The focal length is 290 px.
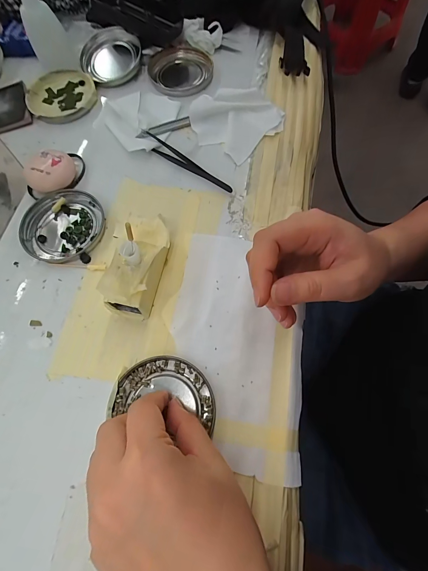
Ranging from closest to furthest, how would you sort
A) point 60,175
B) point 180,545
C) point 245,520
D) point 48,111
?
point 180,545 → point 245,520 → point 60,175 → point 48,111

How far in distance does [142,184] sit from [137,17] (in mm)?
238

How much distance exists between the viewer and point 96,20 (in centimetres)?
37.2

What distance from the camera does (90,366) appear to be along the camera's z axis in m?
0.240

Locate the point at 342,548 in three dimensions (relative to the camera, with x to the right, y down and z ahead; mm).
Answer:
(141, 289, 320)

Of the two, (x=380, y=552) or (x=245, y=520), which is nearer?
(x=245, y=520)

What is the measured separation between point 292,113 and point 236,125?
0.214ft

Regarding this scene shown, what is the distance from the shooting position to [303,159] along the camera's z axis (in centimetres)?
31.1

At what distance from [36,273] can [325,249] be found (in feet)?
0.829

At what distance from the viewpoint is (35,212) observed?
29.3cm

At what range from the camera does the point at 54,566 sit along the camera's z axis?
197 mm

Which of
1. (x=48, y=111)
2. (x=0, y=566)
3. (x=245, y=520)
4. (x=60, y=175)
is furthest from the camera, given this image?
(x=48, y=111)

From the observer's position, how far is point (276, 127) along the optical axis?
31.3cm

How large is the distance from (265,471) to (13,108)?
45.4 cm

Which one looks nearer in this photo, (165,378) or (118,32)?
(165,378)

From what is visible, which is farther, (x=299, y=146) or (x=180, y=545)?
(x=299, y=146)

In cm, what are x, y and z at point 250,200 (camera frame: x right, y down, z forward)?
(3.7, -8.5, 29.1)

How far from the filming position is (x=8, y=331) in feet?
0.830

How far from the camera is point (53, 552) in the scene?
0.657 ft

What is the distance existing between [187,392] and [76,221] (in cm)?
19.6

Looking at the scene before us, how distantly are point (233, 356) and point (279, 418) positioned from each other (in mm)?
58

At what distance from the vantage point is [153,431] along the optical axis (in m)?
0.155

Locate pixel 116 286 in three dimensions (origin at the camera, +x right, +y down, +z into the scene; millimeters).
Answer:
(-75, 1, 224)
